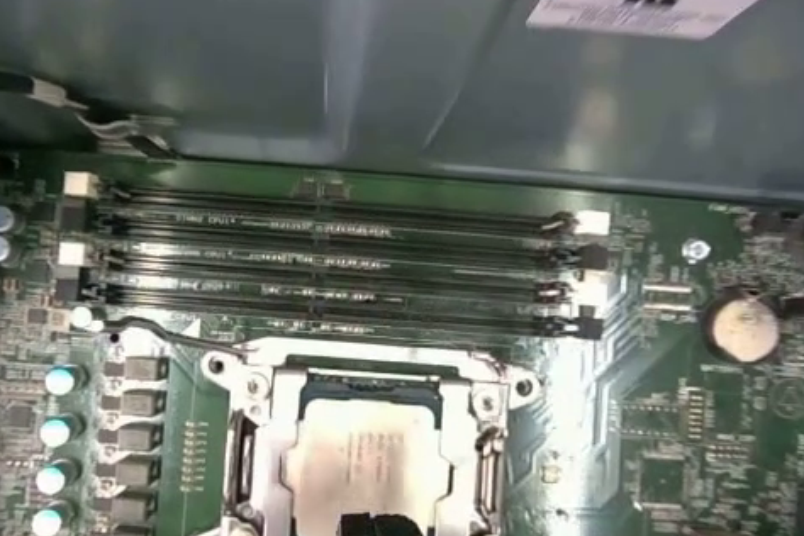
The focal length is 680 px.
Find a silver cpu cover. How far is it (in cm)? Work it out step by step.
Pixel: (345, 428)
Edges: (227, 460), (501, 478)
Size in the image = sqrt((501 - 227)^2 + (478 - 460)^2) = 275 px
Real size ≈ 8.2 cm
Depth = focal length * real size / size in the image = 680 * 8.2 / 275 = 20.3 cm
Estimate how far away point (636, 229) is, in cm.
21.1
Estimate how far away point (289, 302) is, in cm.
20.6
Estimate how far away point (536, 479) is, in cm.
20.6
